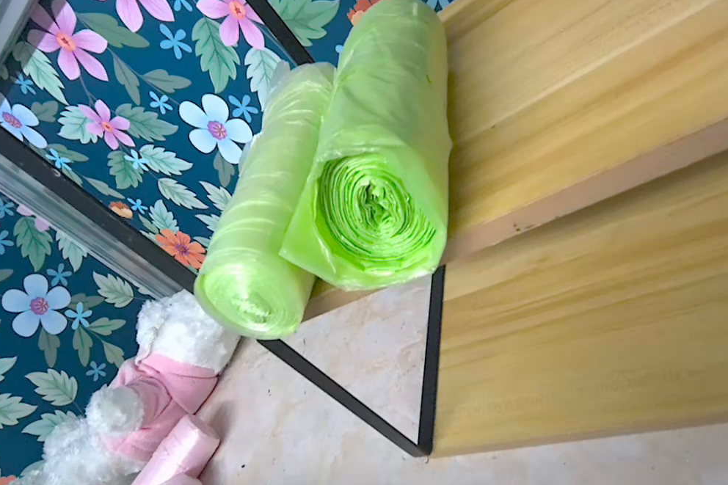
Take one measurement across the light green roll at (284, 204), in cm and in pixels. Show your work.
Real span ≈ 12.6 cm
Edge pixels: (237, 330), (332, 76)
Span in the image = √((332 - 237)² + (330 - 76)²) = 271 px
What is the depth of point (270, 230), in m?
0.199
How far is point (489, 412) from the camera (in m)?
0.327
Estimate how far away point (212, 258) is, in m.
0.201
